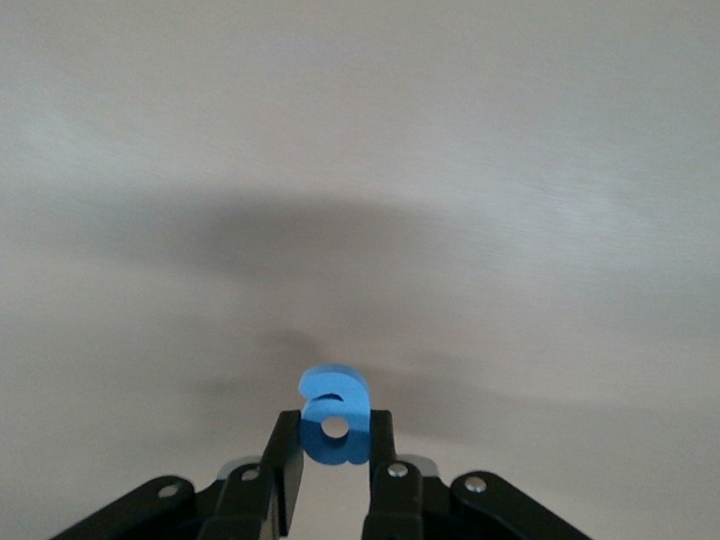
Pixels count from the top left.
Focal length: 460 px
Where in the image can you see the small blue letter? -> (x=334, y=415)
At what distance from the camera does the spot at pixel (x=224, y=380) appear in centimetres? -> Approx. 21.2 cm.
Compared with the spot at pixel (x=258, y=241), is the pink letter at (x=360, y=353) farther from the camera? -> Not in view.
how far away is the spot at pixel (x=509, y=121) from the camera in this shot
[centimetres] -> Approx. 18.7 cm.
